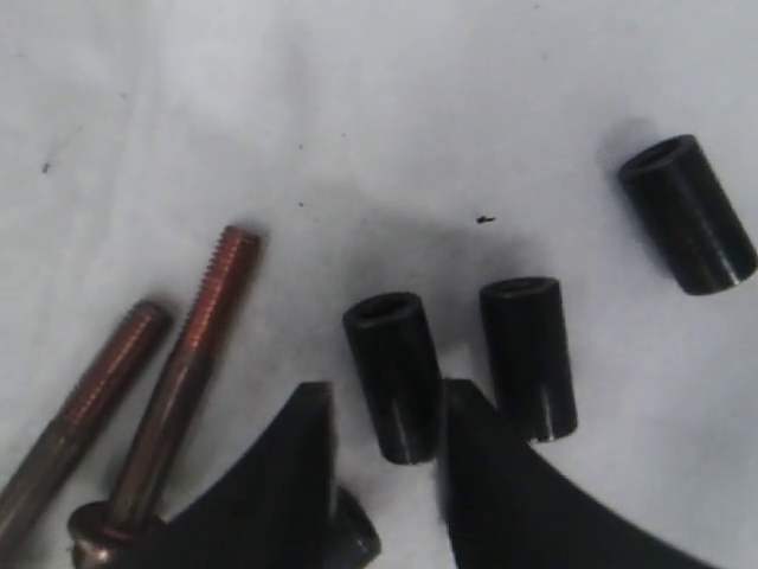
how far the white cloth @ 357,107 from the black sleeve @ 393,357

5.8 centimetres

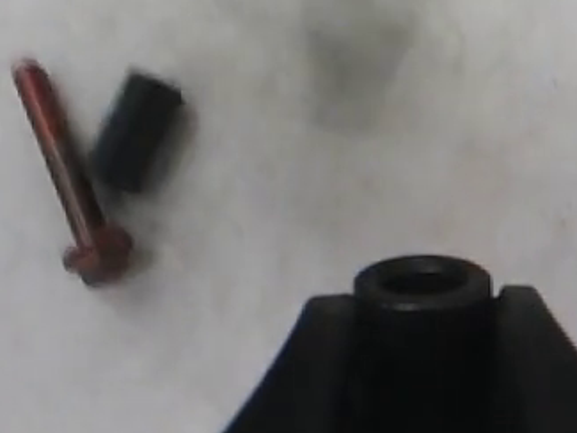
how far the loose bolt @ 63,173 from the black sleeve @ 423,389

15.9 centimetres

